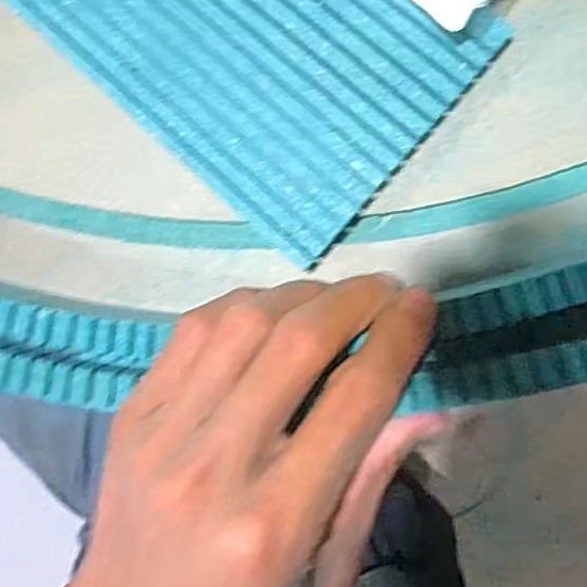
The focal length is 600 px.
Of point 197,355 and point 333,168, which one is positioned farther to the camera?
point 333,168

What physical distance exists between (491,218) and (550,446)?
0.431 meters

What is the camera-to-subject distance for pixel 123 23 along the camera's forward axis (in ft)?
0.761

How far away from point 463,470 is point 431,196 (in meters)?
0.440

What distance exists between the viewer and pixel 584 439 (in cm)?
59.4

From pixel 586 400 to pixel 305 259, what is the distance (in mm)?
456

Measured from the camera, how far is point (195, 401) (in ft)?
0.617

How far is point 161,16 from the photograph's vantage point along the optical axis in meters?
0.229

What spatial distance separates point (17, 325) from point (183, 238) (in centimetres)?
7.0

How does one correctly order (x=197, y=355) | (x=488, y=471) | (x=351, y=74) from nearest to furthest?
(x=197, y=355)
(x=351, y=74)
(x=488, y=471)

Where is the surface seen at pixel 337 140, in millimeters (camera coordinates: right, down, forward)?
(17, -61, 226)

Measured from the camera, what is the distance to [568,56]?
0.737 ft

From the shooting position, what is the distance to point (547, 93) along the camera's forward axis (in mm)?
226

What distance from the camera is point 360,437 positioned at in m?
0.179

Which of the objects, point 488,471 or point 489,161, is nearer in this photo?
point 489,161

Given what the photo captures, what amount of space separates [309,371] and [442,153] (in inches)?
4.25

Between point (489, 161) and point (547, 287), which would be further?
point (489, 161)

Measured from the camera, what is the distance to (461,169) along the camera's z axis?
23.5 cm

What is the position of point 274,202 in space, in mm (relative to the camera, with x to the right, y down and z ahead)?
(-7, -38, 234)

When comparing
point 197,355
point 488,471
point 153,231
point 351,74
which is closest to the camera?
point 197,355

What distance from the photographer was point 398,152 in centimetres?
22.4

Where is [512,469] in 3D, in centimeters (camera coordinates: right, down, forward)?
(20.8, 15.6, 60.8)

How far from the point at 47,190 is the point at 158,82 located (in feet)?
0.235
